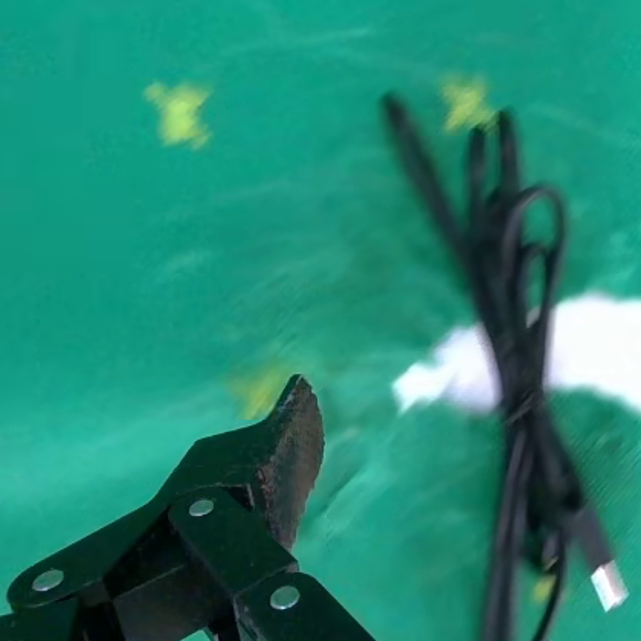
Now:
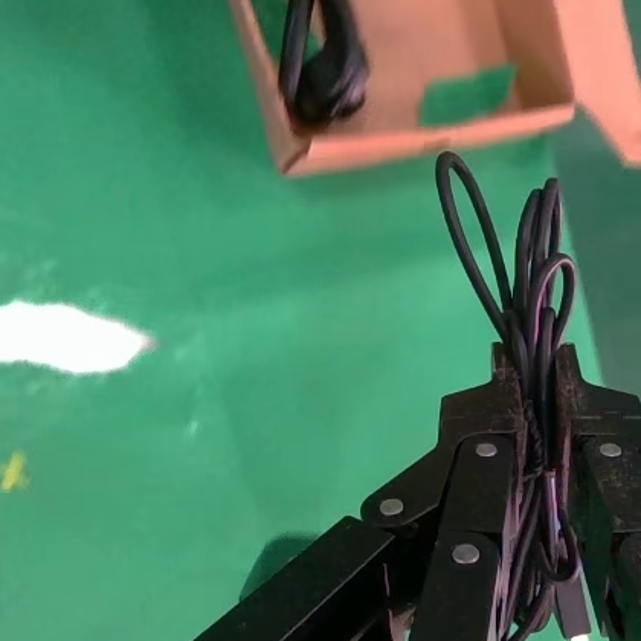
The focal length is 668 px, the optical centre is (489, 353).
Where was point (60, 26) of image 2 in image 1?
out of view
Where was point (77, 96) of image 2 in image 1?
out of view
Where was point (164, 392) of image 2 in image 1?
out of view
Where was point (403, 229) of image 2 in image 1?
out of view
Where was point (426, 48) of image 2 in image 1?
out of view
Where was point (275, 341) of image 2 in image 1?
out of view
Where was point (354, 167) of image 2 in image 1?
out of view
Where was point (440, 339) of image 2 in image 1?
out of view
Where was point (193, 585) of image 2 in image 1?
out of view
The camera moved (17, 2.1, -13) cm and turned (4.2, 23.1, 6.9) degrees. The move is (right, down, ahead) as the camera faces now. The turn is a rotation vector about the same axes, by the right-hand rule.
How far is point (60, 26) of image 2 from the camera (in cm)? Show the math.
Same point in image 1: out of view, so can't triangulate
Depth by eye ≈ 31.0 cm
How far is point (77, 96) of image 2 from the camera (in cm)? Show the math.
Same point in image 1: out of view, so can't triangulate
Depth by eye ≈ 31.3 cm
